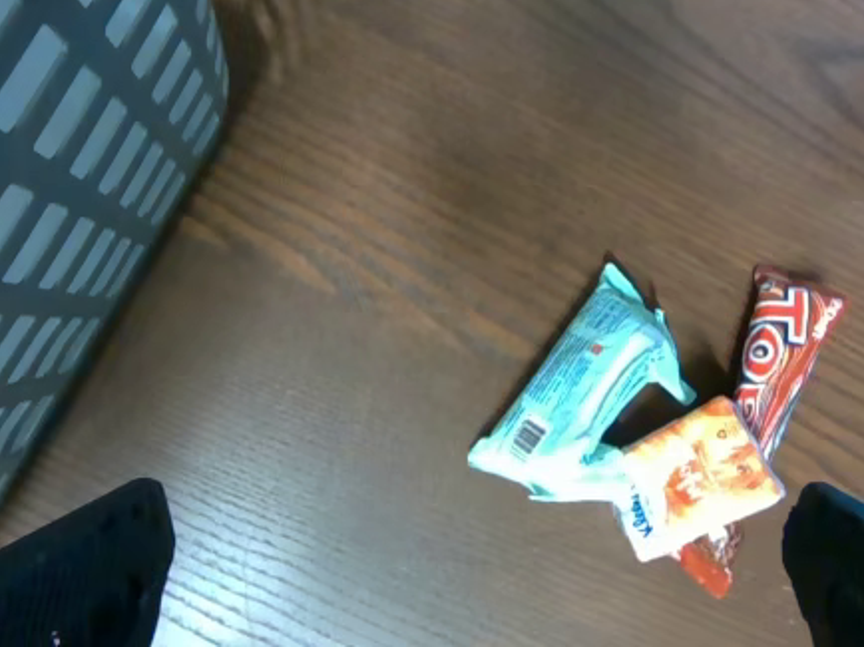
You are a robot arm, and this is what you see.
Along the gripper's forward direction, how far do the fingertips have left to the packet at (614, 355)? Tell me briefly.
Roughly 19.8 cm.
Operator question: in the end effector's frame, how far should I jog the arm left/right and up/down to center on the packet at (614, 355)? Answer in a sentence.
Go 6.8 cm to the right and 9.5 cm down.
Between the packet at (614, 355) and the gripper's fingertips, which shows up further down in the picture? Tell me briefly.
In the picture, the gripper's fingertips appear further down.
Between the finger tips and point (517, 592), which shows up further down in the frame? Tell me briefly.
In the frame, point (517, 592) appears further down.
